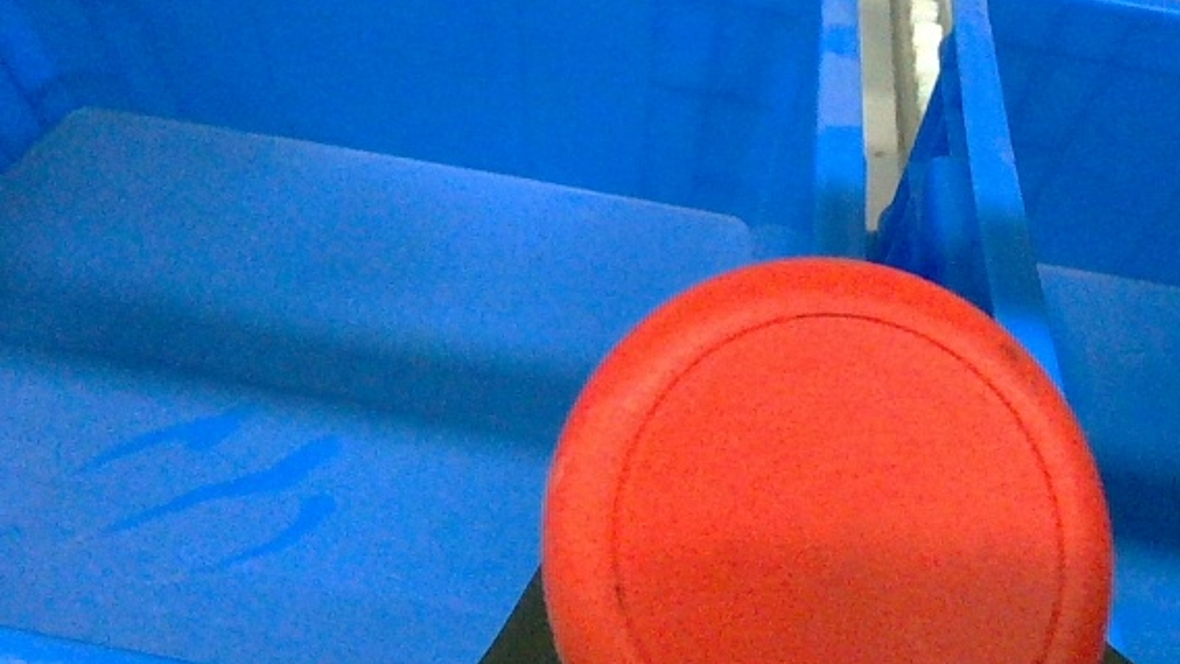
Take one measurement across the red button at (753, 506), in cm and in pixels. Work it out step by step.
Actual size ≈ 4.4 cm
Opposite edges: (544, 506), (1106, 506)
Apparent size = 1106 - 544 = 562 px
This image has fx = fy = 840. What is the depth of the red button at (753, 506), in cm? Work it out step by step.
Depth = focal length × actual size / apparent size = 840 × 4.4 / 562 = 6.6 cm
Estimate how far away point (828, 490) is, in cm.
6.4
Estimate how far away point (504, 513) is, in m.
0.338
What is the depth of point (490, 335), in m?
0.392
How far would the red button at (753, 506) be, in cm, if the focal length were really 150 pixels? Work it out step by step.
Depth = focal length × actual size / apparent size = 150 × 4.4 / 562 = 1.2 cm
